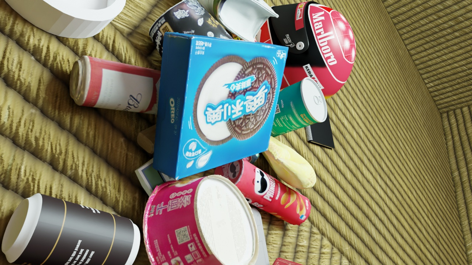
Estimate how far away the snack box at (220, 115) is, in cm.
53.4
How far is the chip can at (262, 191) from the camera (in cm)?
67.4
